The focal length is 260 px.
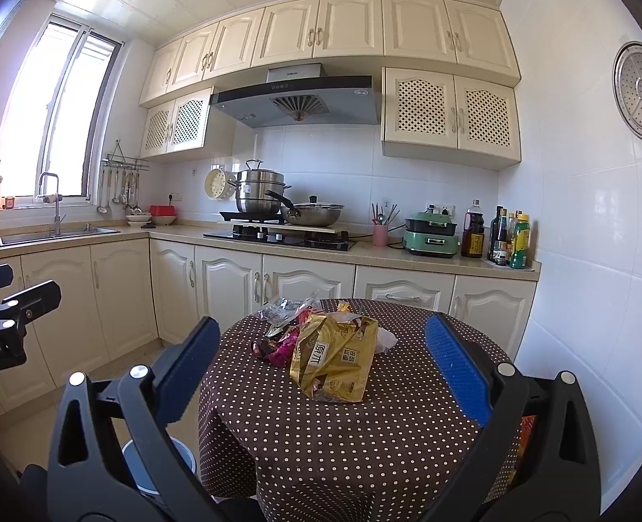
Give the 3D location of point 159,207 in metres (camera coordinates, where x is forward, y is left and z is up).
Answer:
(1.730, 1.290, 0.409)

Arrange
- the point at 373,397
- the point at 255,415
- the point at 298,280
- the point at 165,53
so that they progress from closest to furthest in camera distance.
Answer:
1. the point at 255,415
2. the point at 373,397
3. the point at 298,280
4. the point at 165,53

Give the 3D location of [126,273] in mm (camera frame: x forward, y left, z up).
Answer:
(1160, 1112, -91)

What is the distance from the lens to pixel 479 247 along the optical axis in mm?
1108

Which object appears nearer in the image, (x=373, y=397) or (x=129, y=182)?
(x=373, y=397)

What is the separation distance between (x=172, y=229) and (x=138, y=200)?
62.5 centimetres

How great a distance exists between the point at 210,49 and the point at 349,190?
1393 millimetres

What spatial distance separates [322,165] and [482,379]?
1.616 m

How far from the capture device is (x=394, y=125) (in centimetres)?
110.9

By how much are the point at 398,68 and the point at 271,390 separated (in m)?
1.461

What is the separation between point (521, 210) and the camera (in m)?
0.988

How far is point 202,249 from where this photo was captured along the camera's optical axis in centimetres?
120.5

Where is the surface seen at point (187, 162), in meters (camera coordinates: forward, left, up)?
(1.821, 1.125, 0.806)

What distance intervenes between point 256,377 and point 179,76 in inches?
77.08

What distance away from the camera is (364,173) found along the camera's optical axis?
1.487 metres

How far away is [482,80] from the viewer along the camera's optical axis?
0.919m

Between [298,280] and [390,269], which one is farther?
[298,280]

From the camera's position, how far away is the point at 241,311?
3.945ft

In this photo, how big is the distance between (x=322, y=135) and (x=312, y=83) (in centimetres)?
51.8

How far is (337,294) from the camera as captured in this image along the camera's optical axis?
1.057 m

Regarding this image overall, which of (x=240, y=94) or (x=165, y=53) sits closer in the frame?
(x=240, y=94)

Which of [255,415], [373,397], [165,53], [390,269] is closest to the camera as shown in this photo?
[255,415]

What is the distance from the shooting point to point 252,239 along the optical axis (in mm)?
1195
